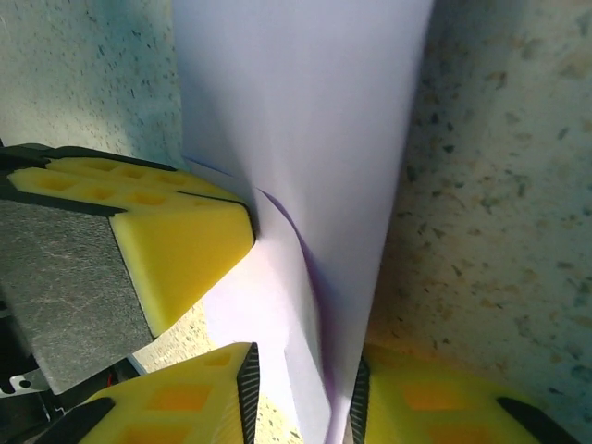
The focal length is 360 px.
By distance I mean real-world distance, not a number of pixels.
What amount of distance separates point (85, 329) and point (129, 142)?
10.6 centimetres

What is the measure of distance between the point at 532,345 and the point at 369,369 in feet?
0.098

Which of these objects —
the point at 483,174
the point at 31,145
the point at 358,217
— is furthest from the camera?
the point at 31,145

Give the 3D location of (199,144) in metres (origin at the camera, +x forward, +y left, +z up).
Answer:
(0.123, 0.033, 0.028)

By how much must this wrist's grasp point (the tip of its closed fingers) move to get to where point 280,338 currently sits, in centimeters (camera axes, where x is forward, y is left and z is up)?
(3.5, 0.7, -0.5)

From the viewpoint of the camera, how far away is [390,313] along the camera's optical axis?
0.286 ft

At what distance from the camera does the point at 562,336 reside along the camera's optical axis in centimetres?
6.1

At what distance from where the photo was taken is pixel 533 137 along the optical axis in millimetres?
54

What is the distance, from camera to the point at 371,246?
0.272 feet

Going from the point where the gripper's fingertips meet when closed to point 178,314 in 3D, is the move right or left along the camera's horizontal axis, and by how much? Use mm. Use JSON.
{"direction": "left", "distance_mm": 33}

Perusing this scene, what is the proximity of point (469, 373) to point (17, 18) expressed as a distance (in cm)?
32.6

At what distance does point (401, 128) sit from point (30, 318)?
0.322ft

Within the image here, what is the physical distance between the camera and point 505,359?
69 millimetres

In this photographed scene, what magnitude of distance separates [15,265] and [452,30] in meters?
0.103

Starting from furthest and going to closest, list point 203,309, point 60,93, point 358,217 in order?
point 60,93 → point 203,309 → point 358,217

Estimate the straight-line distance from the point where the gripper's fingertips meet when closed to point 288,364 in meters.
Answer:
0.041

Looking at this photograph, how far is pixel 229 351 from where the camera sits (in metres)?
0.082

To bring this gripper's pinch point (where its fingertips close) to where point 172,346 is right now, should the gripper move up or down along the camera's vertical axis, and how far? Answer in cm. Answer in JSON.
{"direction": "down", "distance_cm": 4.6}

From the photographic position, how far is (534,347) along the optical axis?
65 mm

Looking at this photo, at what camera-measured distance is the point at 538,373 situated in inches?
2.59

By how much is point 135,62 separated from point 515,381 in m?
0.157

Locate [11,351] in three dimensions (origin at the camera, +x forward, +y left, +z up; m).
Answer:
(0.104, 0.083, -0.037)

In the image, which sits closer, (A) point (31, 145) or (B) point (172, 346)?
(A) point (31, 145)

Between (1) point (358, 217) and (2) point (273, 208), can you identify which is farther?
(2) point (273, 208)

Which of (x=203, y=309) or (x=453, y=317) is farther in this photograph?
(x=203, y=309)

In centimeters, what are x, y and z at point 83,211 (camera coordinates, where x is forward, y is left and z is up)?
(8.3, 4.9, 0.3)

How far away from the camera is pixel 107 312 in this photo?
0.091 m
